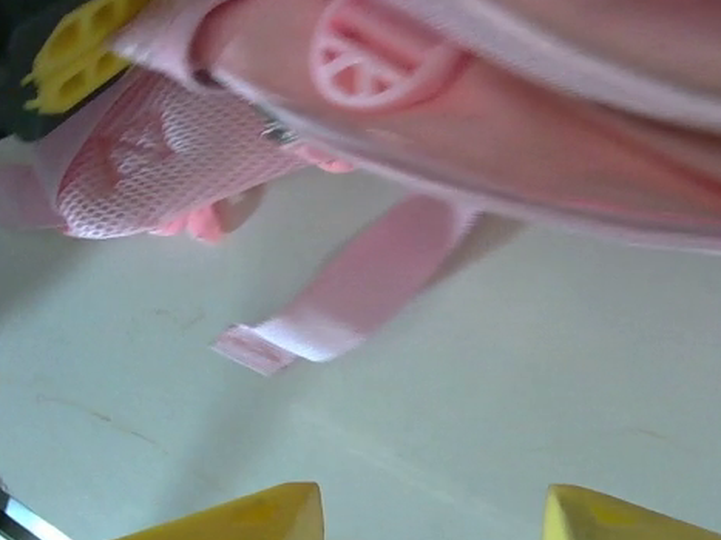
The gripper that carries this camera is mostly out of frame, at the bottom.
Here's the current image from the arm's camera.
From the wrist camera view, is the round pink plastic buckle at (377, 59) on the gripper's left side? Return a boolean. True
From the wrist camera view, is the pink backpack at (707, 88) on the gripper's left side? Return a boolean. False
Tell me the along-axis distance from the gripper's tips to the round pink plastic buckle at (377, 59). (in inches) 3.1 in in the pointing direction.
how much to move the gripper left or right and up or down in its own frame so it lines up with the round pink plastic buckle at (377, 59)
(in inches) The gripper should go 0.5 in to the left and 2.3 in up.
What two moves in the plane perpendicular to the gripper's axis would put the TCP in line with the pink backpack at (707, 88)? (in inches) To line the gripper up with the pink backpack at (707, 88) in its own frame, it should move 2.0 in to the right and 2.2 in up.
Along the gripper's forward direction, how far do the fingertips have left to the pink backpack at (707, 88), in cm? Roughly 5.1 cm.
